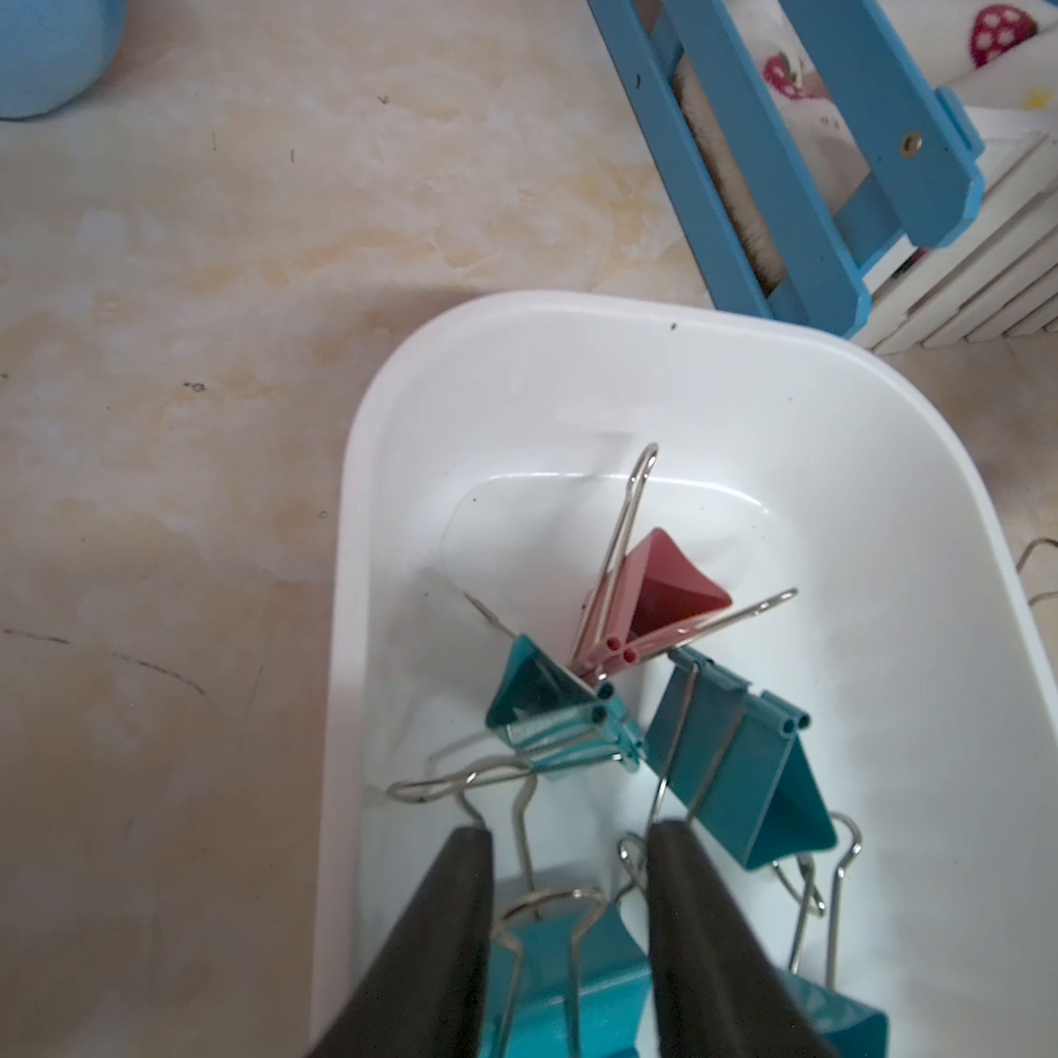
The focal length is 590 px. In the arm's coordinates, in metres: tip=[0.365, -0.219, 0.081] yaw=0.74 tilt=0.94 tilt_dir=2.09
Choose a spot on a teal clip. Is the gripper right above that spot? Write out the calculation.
Teal clip: at (564, 970)
Spot straight below the gripper: (482, 843)
Error right in the image ≈ 0.014 m
Error up in the image ≈ -0.023 m
Image right, in the arm's axes = (cos(yaw), sin(yaw)) = (cos(0.74), sin(0.74)) = (0.738, 0.674)
Image up, in the arm's axes = (-sin(yaw), cos(yaw)) = (-0.674, 0.738)
Move = error right × image right + error up × image up = 0.014 × (0.738, 0.674) + (-0.023) × (-0.674, 0.738) = (0.026, -0.008) m
Target = tip + move = (0.365, -0.219) + (0.026, -0.008) = (0.391, -0.227) m
Distance to move = √(0.026² + (-0.008)²) = 0.027 m
Lined up (within 0.02 m)? 0.027 ≥ 0.02, so no
